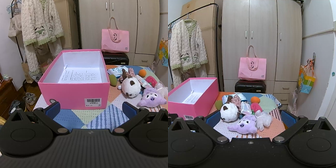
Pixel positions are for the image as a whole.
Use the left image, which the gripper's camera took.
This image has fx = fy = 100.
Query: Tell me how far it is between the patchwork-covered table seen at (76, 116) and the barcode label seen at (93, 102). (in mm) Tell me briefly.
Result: 71 mm or so.
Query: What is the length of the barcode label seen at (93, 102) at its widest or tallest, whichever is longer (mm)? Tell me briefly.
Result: Roughly 49 mm.
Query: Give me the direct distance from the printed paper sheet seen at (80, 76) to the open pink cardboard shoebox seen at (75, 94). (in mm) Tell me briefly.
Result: Close to 209 mm.
